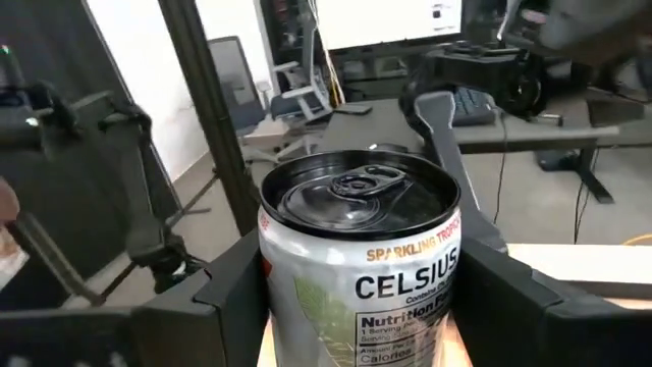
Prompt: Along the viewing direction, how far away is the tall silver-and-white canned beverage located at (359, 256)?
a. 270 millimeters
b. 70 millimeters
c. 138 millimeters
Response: b

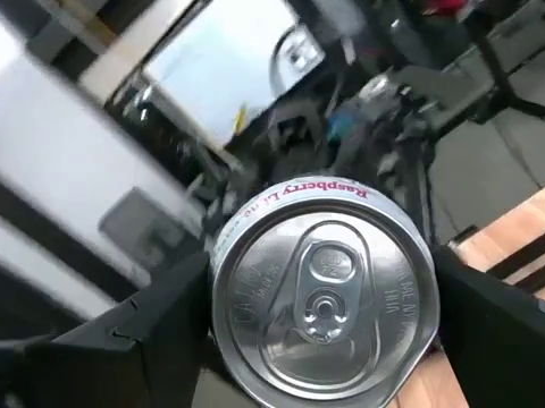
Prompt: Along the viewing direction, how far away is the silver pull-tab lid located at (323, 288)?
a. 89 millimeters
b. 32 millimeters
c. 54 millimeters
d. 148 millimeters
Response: a

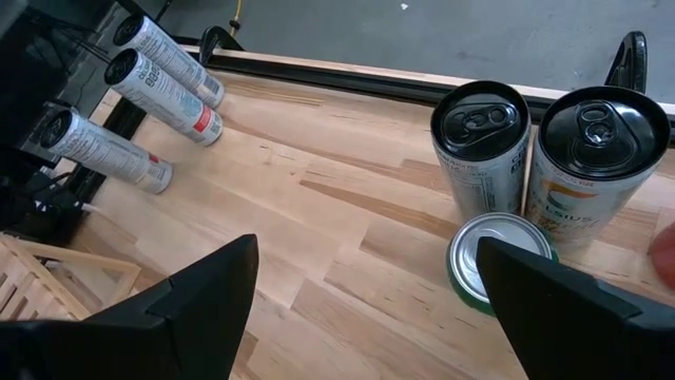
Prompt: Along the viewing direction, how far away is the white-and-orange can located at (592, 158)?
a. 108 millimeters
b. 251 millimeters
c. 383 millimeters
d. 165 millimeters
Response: d

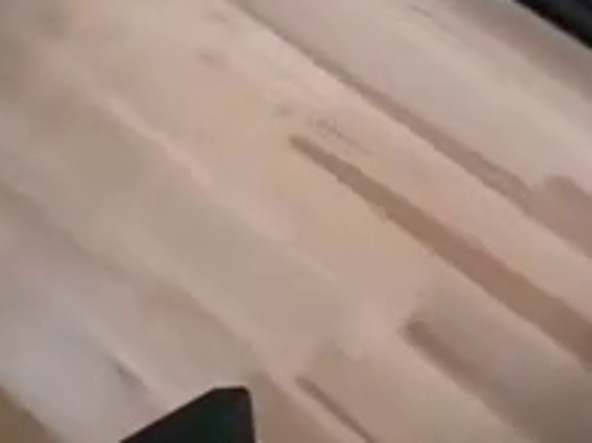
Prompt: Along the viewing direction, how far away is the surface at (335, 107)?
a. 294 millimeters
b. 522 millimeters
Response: b

